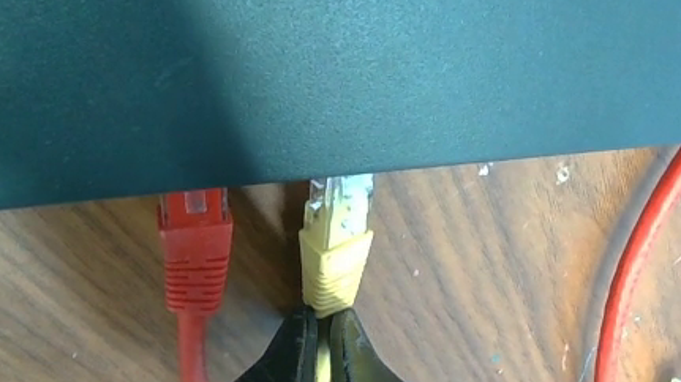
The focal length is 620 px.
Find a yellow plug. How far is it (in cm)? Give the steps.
Pixel: (335, 237)
Edges: (300, 246), (370, 246)
Span in pixels = 370 - 300 = 70 px
True span ≈ 1.5 cm
Depth = focal length × true span / span in pixels = 620 × 1.5 / 70 = 13.3 cm
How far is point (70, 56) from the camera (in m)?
0.081
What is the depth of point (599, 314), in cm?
18.5
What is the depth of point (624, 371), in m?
0.205
